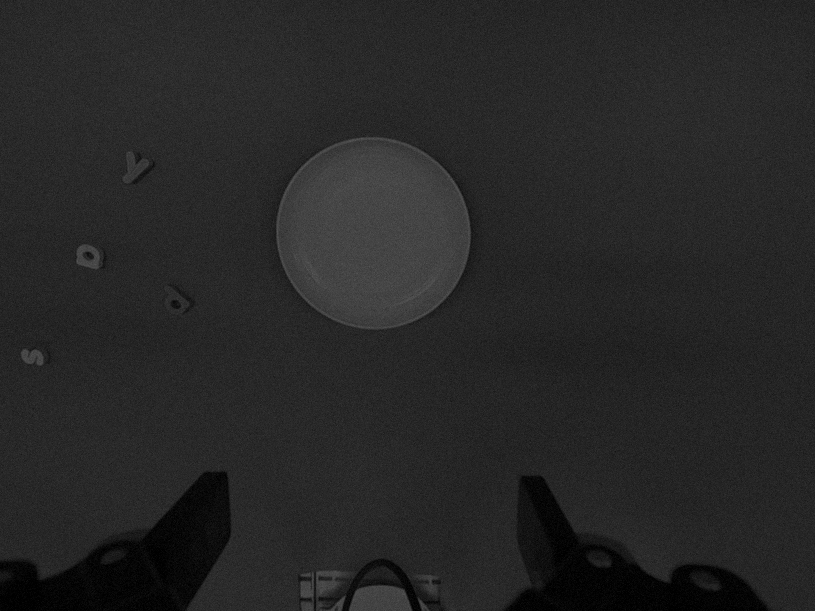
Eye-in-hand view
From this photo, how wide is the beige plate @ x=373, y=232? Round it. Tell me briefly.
Roughly 0.20 m.
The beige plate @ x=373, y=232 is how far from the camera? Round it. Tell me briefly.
The beige plate @ x=373, y=232 sits about 0.52 m away.
